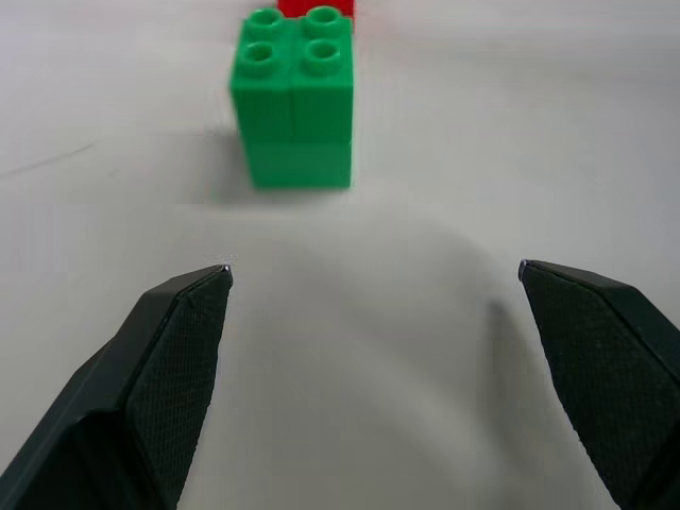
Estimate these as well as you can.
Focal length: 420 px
Q1. So how far away from us is pixel [483, 453] in this picture in inches?
A1. 3.6 in

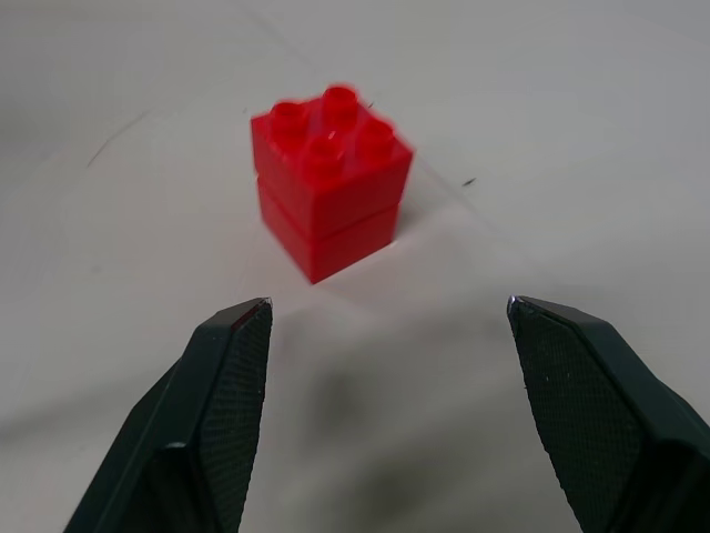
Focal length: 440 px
Q2. So how far away from us is pixel [301, 300] in this picture in inches?
A2. 5.4 in

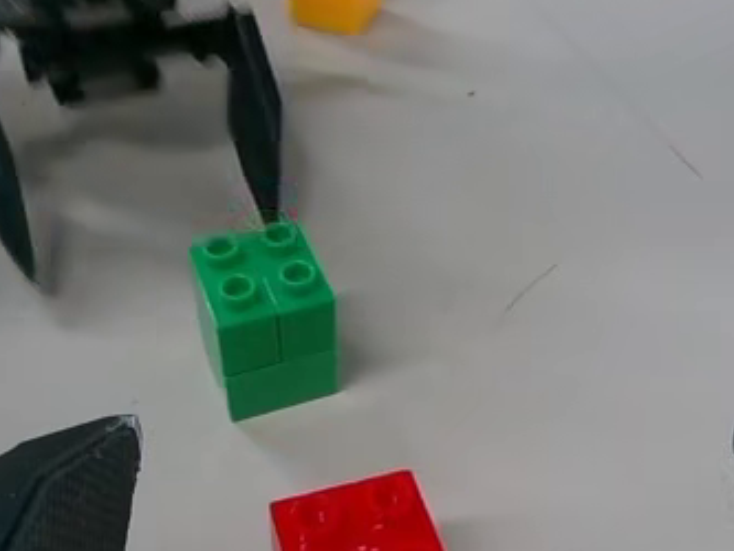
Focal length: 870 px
Q3. So how far away from us is pixel [303, 459] in this picture in inches?
A3. 8.7 in

